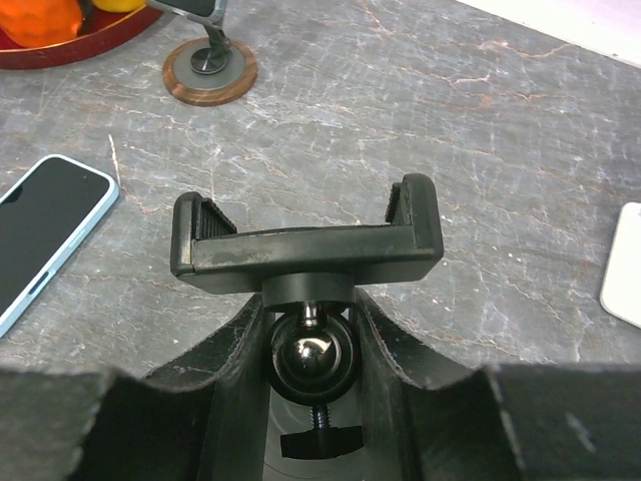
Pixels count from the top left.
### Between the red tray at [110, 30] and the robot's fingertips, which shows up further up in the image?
The red tray at [110, 30] is further up in the image.

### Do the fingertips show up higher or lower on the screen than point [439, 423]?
The fingertips are higher in the image.

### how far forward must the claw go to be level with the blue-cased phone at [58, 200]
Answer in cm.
The blue-cased phone at [58, 200]: 15 cm.

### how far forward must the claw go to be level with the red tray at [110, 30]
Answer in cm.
The red tray at [110, 30]: 33 cm.

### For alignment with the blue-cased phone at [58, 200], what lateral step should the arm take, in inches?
About 8 in left.

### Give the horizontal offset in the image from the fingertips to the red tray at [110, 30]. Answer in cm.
Roughly 20 cm left for the red tray at [110, 30].

